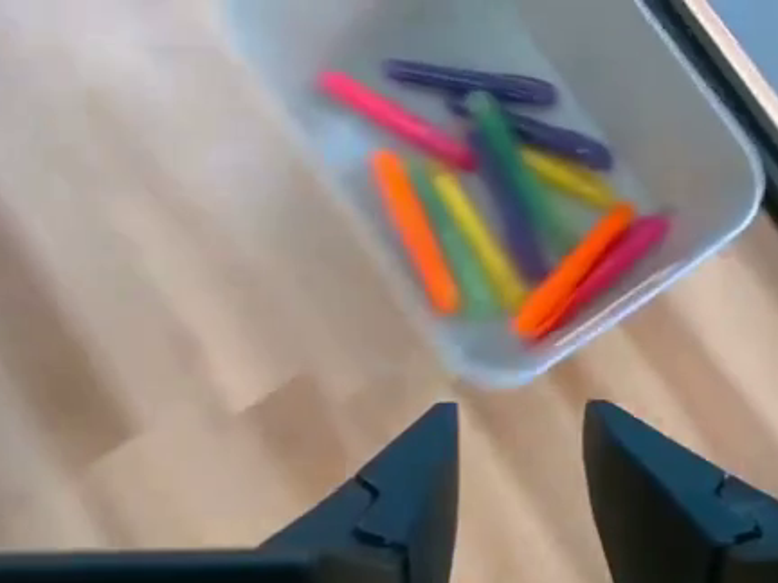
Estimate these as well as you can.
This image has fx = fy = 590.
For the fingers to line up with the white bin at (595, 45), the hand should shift 4.3 centimeters to the right.
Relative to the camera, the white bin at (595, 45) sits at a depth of 25.5 centimeters.
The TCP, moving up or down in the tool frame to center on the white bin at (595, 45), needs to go 8.1 centimeters up.
